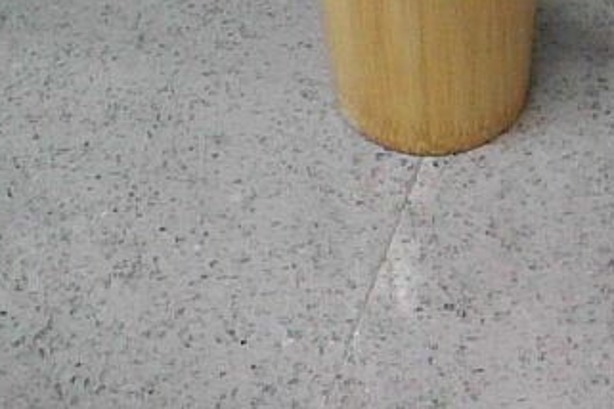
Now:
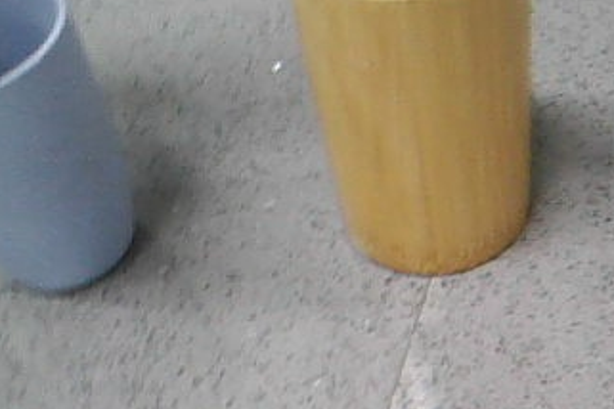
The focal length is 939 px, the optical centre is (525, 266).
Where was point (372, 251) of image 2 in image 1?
[363, 124]
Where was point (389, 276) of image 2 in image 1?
[380, 151]
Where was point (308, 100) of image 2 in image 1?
out of view
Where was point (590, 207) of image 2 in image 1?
[589, 98]
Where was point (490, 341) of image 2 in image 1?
[480, 223]
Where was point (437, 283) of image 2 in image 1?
[428, 163]
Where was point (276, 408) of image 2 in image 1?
[259, 272]
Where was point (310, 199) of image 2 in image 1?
[302, 68]
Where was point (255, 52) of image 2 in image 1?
out of view
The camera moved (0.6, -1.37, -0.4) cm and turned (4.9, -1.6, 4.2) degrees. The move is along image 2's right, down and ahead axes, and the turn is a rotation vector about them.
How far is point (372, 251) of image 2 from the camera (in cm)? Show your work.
Match in image 1: (363, 124)
Lens distortion: small
Without the rotation = (363, 124) rotated by (-4.9, 1.6, -4.2) degrees = (384, 217)
Shift in y = 217 - 251 = -34 px
Pixels from centre = 217 - 266 = -49 px
Depth = (focal length * move down - pixels from centre * move ahead) / shift = (939 * (-1.37) - (-49) * (-0.4)) / (-34) = (-1286.43 - 19.6) / (-34) = -1306.03 / (-34) = 38.4 cm
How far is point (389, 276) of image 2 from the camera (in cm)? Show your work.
Match in image 1: (380, 151)
Lens distortion: small
Without the rotation = (380, 151) rotated by (-4.9, 1.6, -4.2) degrees = (403, 242)
Shift in y = 242 - 276 = -34 px
Pixels from centre = 242 - 266 = -24 px
Depth = (focal length * move down - pixels from centre * move ahead) / shift = (939 * (-1.37) - (-24) * (-0.4)) / (-34) = (-1286.43 - 9.6) / (-34) = -1296.03 / (-34) = 38.1 cm
